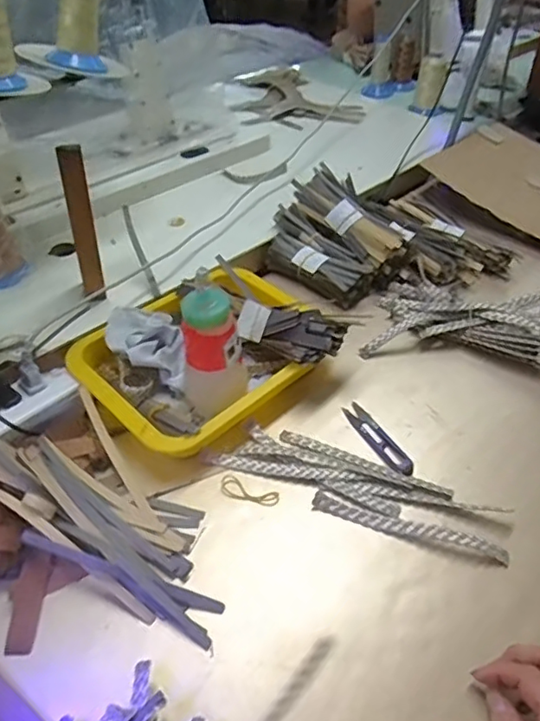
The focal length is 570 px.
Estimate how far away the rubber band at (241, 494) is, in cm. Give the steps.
Edges: (220, 482), (277, 503)
True span ≈ 5.6 cm
Span in pixels = √((277 - 220)² + (503 - 482)²) = 61 px
Distance from the camera = focal length × true span / span in pixels = 570 × 5.6 / 61 = 52.3 cm
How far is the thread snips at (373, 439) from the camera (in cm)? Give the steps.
Edges: (344, 408), (408, 476)
True span ≈ 9.5 cm
Span in pixels = √((408 - 344)² + (476 - 408)²) = 93 px
Distance from the camera = focal length × true span / span in pixels = 570 × 9.5 / 93 = 58.2 cm
